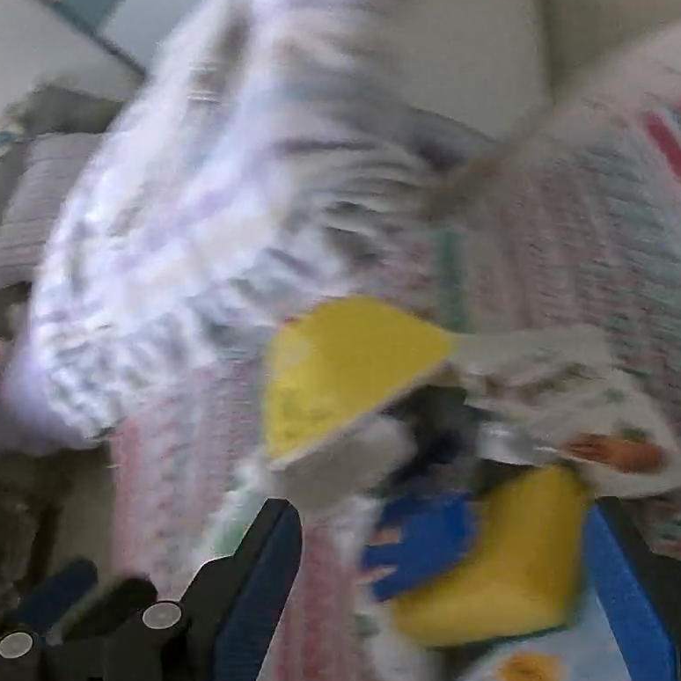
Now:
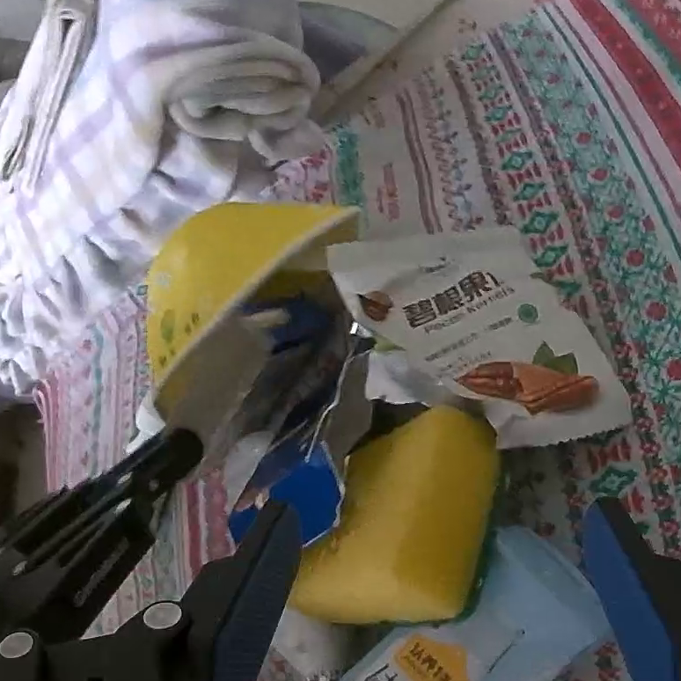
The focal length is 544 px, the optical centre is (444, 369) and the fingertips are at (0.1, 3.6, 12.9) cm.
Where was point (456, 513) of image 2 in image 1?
[552, 548]
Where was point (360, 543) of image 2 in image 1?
[464, 575]
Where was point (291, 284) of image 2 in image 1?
[424, 388]
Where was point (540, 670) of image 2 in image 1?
out of view
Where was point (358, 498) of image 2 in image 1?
[467, 538]
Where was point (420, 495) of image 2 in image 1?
[521, 535]
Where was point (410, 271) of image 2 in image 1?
[518, 359]
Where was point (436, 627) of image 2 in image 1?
[533, 642]
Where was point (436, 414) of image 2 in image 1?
[540, 472]
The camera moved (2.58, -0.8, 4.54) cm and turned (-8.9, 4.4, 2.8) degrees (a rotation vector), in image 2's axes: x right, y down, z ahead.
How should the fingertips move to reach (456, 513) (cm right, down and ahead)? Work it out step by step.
Same point in image 1: (552, 548)
Lens distortion: too large to triangulate
Estimated depth ≈ 14.1 cm
Right of the camera = (x - centre x) * depth / focal length = (456 - 444) * 14.1 / 544 = 0.3 cm
Down from the camera = (y - centre y) * depth / focal length = (513 - 369) * 14.1 / 544 = 3.7 cm
Offset = (right, down, depth) - fingertips = (0.3, 3.7, 14.1) - (0.1, 3.6, 12.9) = (0.2, 0.1, 1.2) cm
If I closed now, would that point be between the fingertips? maybe
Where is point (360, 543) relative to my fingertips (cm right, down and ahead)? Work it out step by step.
Same point in image 1: (464, 575)
Lens distortion: too large to triangulate
Estimated depth ≈ 14.3 cm
Right of the camera ≈ -2.3 cm
Down from the camera ≈ 4.8 cm
Offset = (right, down, depth) - fingertips = (-2.3, 4.8, 14.3) - (0.1, 3.6, 12.9) = (-2.4, 1.2, 1.4) cm
If I closed now, would that point be between the fingertips? maybe
